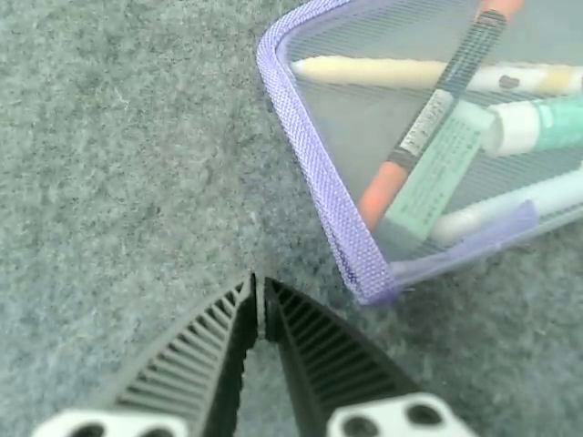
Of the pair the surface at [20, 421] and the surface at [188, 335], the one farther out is the surface at [20, 421].
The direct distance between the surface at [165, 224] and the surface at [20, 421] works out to 85 mm.
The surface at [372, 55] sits 175 mm from the camera.
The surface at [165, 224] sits 161 mm from the camera.
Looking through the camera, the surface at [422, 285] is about 150 mm away.
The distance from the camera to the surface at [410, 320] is 146 mm.
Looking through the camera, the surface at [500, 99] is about 163 mm away.
